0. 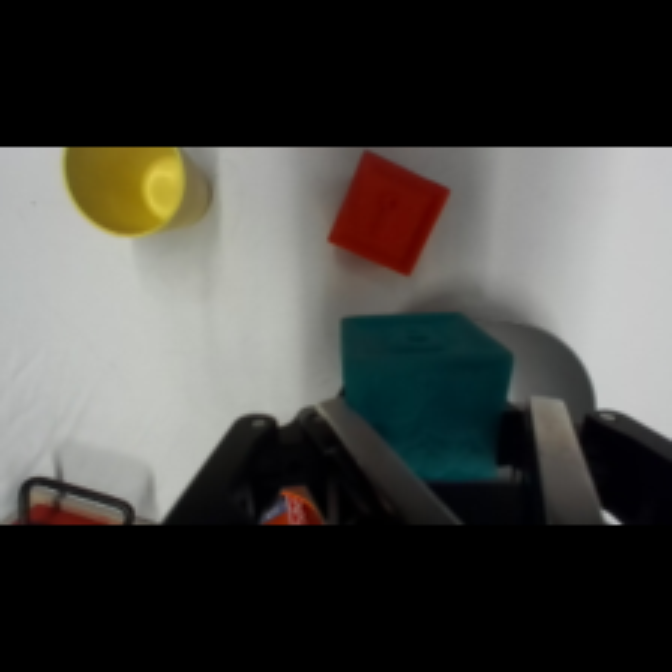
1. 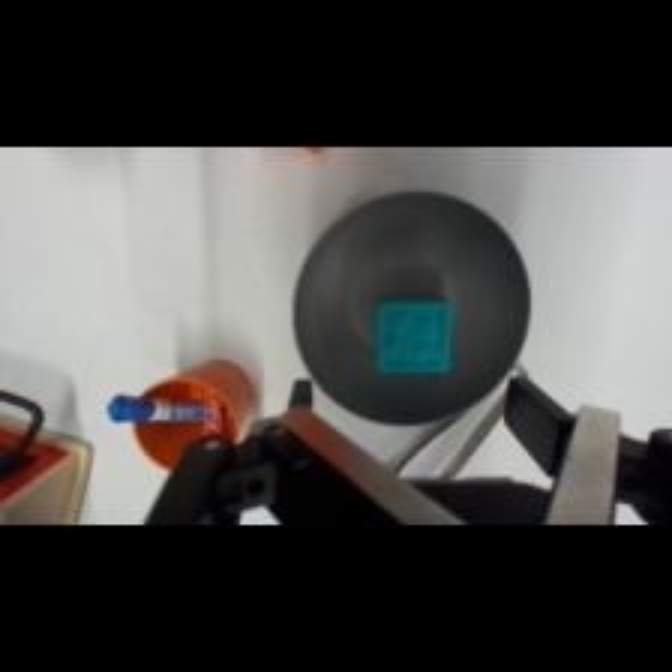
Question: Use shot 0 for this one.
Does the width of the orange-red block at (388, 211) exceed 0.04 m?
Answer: Yes

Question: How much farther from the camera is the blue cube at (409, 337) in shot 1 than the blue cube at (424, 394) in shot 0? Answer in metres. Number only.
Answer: 0.164

